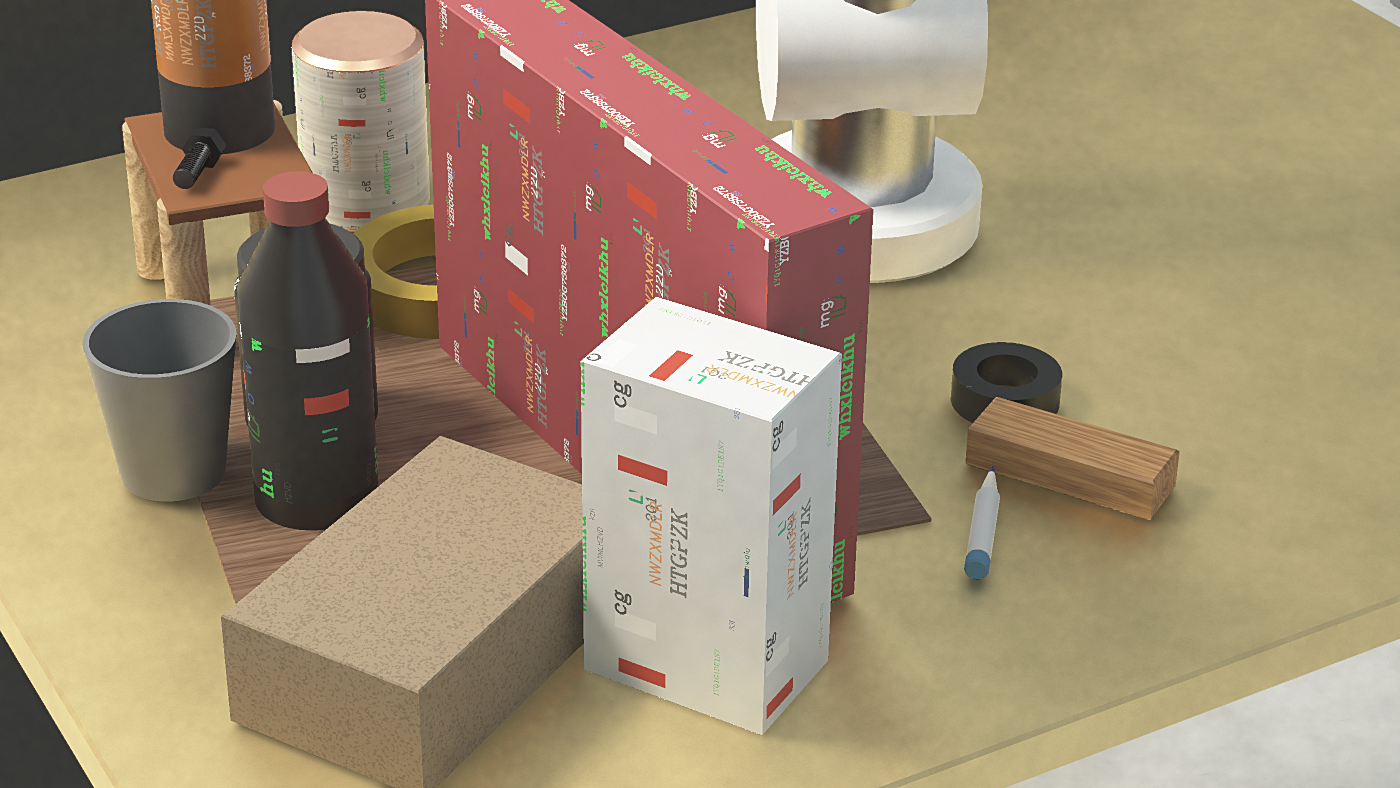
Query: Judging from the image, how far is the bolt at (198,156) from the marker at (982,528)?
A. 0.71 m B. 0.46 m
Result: B
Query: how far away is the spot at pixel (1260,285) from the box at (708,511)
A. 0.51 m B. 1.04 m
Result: A
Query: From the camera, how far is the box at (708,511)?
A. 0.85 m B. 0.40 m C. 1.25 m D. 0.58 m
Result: C
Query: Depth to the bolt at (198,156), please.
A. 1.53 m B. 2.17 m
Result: A
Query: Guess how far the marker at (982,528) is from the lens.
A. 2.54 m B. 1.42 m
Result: B
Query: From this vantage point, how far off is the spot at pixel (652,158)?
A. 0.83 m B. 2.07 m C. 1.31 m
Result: C
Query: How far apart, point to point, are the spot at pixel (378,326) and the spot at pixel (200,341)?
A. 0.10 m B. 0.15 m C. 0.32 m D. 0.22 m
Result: B
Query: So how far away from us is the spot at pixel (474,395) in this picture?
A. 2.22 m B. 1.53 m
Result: B
